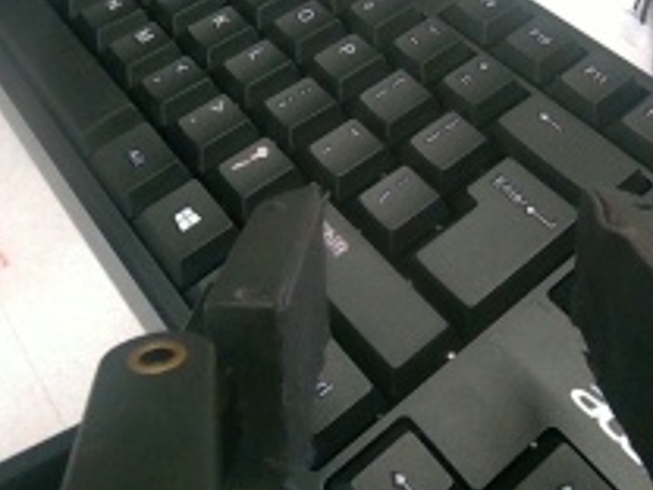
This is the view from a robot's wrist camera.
What's the depth to the spot at (158,190)? Answer: I'd estimate 16.1 cm.
What distance separates the spot at (274,362) from the camera? Answer: It's about 7.5 cm away.
Length of the straight line joining the spot at (224,14) and the spot at (635,234)? Answer: Somewhere around 14.1 cm.
Which of these two is further from the camera: the spot at (224,14), the spot at (629,331)? Answer: That would be the spot at (224,14).
Identify the one closer to the camera: the spot at (535,180) or the spot at (472,23). Answer: The spot at (535,180), by the look of it.
Estimate the real-world distance between the spot at (274,362) and the spot at (472,23). Answer: The distance is about 13.2 cm.
